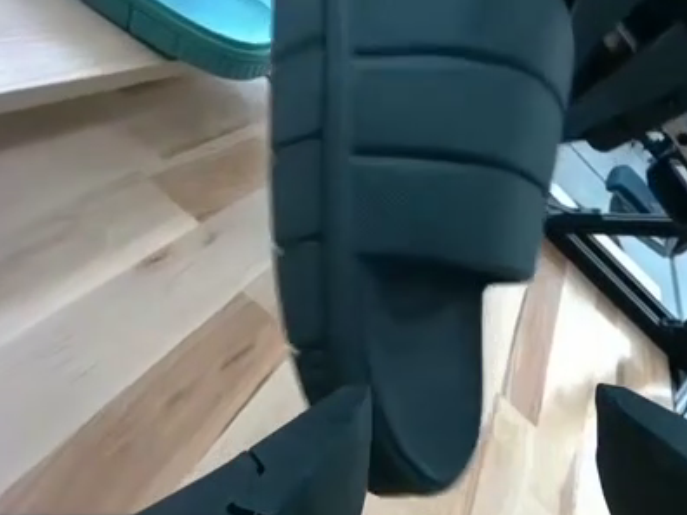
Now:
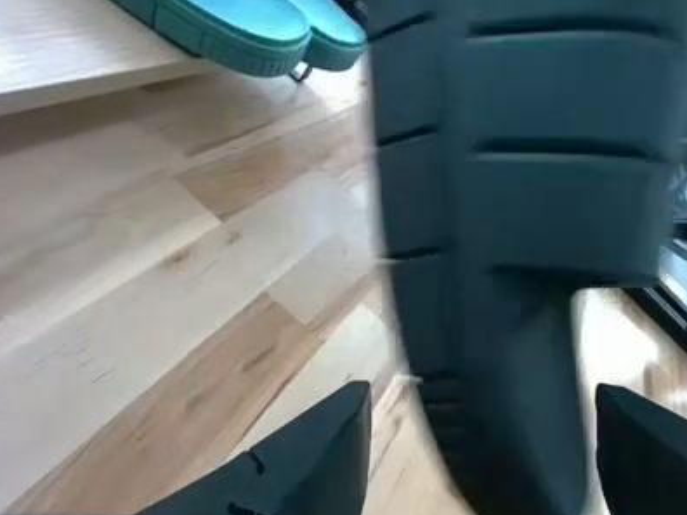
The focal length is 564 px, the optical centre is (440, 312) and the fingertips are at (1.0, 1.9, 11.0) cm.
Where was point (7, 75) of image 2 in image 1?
out of view
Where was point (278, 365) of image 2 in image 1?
[256, 362]
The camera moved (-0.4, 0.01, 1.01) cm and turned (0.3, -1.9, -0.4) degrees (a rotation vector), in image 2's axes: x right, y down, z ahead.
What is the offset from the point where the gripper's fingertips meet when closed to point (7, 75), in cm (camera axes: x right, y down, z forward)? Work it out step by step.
Match in image 1: out of view, so can't triangulate
Depth ≈ 22.3 cm
Right of the camera ≈ -17.4 cm
Down from the camera ≈ -9.5 cm
Offset = (right, down, depth) - fingertips = (-17.4, -9.5, 22.3) - (1.0, 1.9, 11.0) = (-18.4, -11.4, 11.3) cm
Between the fingers? no
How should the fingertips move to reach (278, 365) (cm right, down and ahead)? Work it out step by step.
Match in image 1: (256, 362)
Lens distortion: small
Without the rotation = (256, 362) rotated by (-0.3, 1.9, 0.4) degrees = (276, 363)
Parallax in x = 276 - 278 = -2 px, too small to triangulate
Depth ≈ 28.9 cm
Right of the camera = (x - centre x) · depth / focal length = (278 - 440) · 28.9 / 564 = -8.3 cm
Down from the camera = (y - centre y) · depth / focal length = (365 - 312) · 28.9 / 564 = 2.7 cm
Offset = (right, down, depth) - fingertips = (-8.3, 2.7, 28.9) - (1.0, 1.9, 11.0) = (-9.3, 0.8, 17.9) cm
Between the fingers? no
